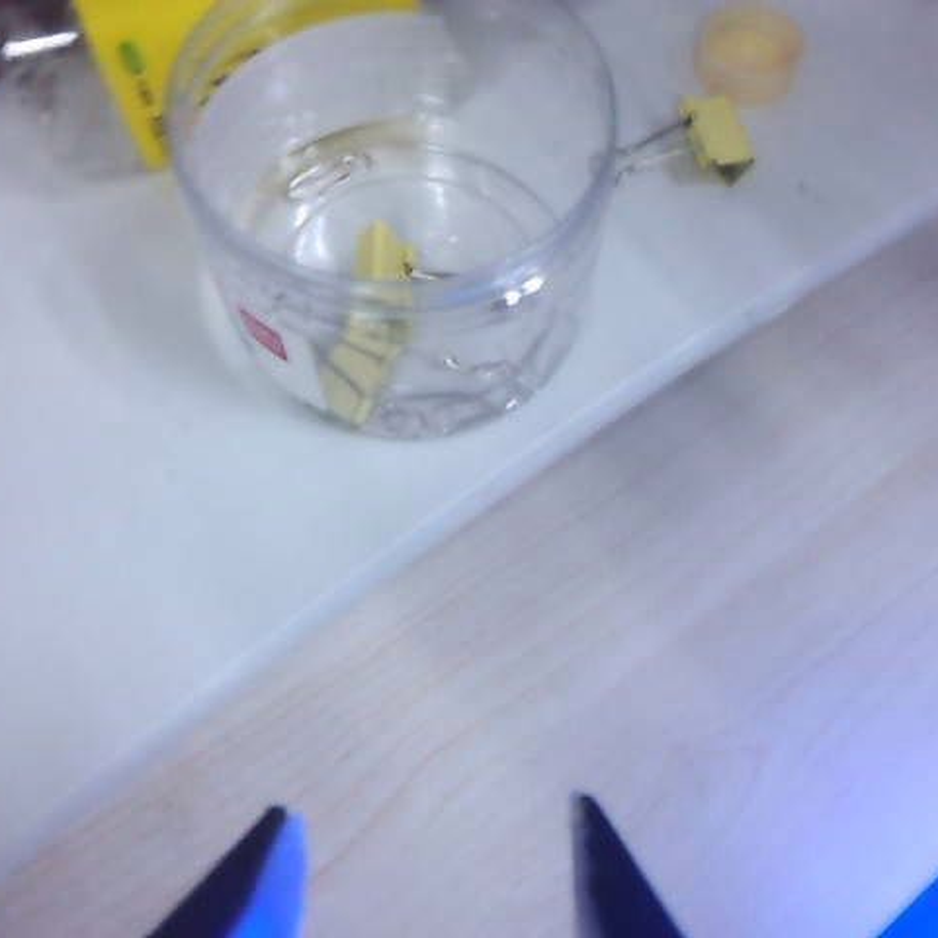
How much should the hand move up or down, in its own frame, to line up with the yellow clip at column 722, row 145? Up: 36 mm.
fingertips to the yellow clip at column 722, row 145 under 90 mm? Nope.
